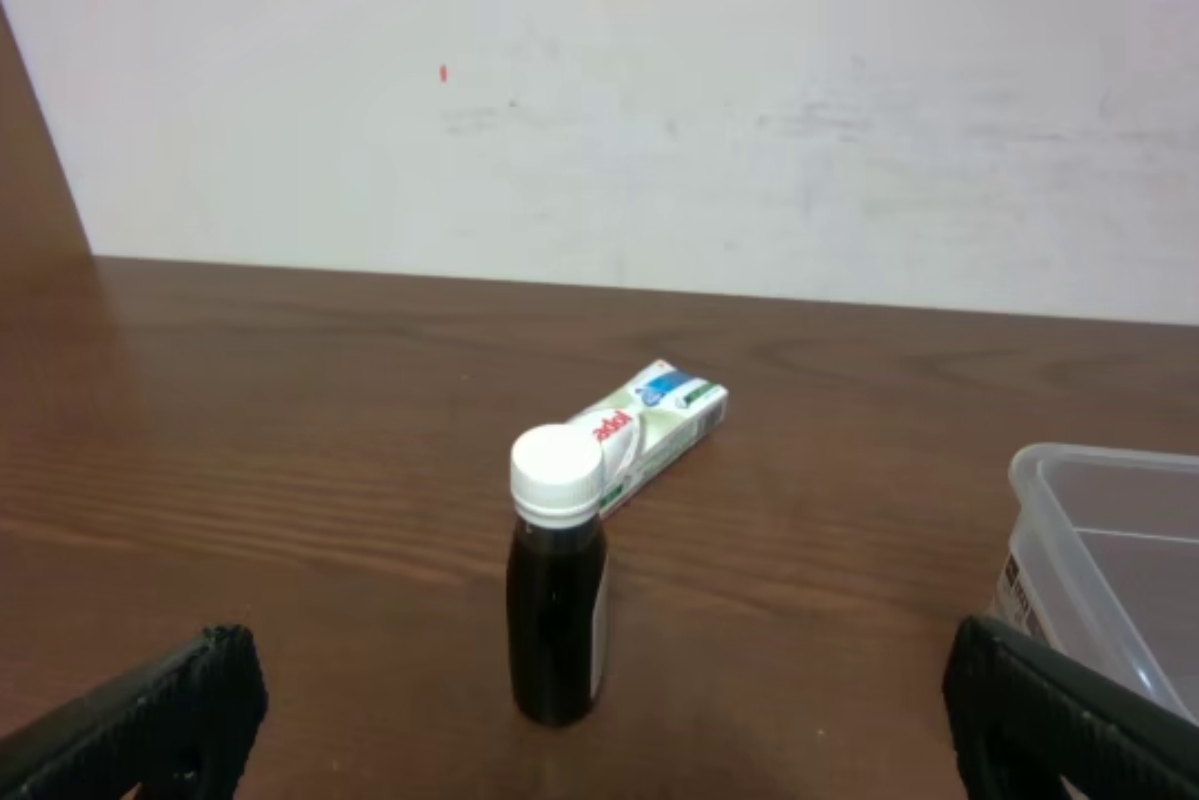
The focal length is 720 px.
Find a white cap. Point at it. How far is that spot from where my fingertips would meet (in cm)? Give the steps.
Where the fingertips would meet: at (578, 657), depth ~ 9.5 cm
White cap: at (560, 476), depth ~ 22.6 cm
Ahead = object depth - fingertip depth = 22.6 - 9.5 = 13.1 cm
Right of the fingertips ~ -0.7 cm
Down from the fingertips ~ -1.0 cm
Total distance = sqrt(ahead**2 + right**2 + down**2) = sqrt(13.1**2 + (-0.7)**2 + (-1.0)**2) = 13.2 cm
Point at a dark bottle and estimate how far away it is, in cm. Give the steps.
Pixel: (560, 541)
Edge pixels: (507, 574), (605, 576)
Size in the image = sqrt((605 - 507)**2 + (576 - 574)**2) = 98 px
Real size ~ 3.4 cm
Distance from the camera = focal length * real size / size in the image = 720 * 3.4 / 98 = 25.0 cm
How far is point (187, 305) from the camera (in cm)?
58.1
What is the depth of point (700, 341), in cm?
53.8
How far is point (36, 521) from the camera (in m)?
0.361
